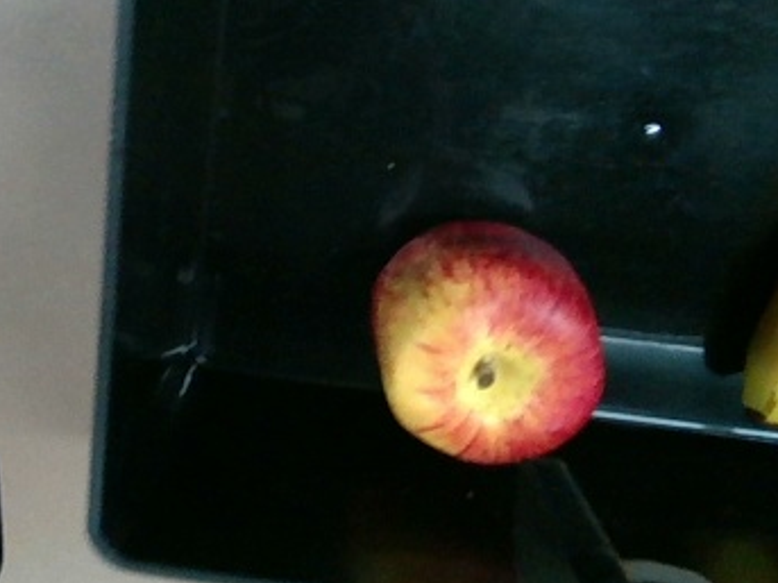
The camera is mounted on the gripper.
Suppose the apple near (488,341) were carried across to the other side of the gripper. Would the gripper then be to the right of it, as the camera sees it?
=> Yes
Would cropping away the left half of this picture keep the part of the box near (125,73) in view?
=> No
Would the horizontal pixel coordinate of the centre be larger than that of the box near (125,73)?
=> Yes
